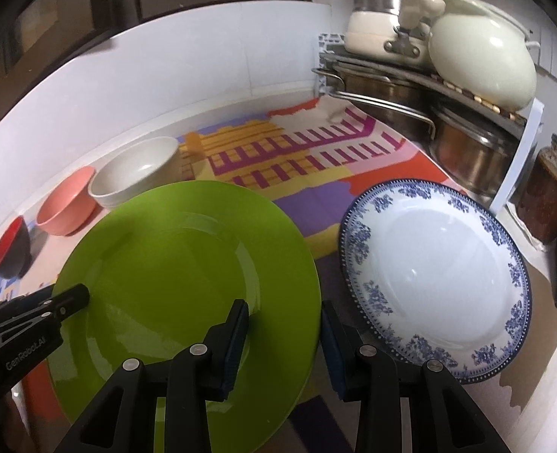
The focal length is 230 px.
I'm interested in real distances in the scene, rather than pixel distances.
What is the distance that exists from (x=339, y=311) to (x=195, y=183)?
0.152 metres

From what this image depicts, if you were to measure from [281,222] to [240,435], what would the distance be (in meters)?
0.122

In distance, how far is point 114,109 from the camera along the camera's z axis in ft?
0.943

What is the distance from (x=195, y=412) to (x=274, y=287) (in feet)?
0.270

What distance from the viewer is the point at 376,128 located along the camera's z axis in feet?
1.062

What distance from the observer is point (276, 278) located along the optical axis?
0.408 ft

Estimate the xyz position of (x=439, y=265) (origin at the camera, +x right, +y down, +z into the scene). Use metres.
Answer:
(0.143, 0.032, 0.169)

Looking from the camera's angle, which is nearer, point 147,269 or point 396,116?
point 147,269

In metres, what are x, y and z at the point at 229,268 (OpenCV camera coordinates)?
(-0.032, 0.026, 0.145)

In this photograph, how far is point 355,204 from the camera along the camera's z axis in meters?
0.210

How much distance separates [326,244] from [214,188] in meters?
0.105

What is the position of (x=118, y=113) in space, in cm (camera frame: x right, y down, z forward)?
(-27.6, -20.2, 29.7)

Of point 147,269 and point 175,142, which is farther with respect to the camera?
point 175,142

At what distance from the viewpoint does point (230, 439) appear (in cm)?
7.0

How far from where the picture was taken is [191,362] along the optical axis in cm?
6.3

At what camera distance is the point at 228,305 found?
13.0 centimetres

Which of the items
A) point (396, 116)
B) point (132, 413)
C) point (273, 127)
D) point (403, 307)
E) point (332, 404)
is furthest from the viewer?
point (273, 127)

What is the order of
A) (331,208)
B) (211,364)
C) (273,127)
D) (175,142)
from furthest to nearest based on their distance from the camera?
(273,127), (175,142), (331,208), (211,364)

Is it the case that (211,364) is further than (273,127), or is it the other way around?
(273,127)

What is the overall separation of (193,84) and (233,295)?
0.373 m

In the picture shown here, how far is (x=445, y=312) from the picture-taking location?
5.51 inches

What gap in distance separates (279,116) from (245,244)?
33.3 centimetres

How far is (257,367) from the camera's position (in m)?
0.095
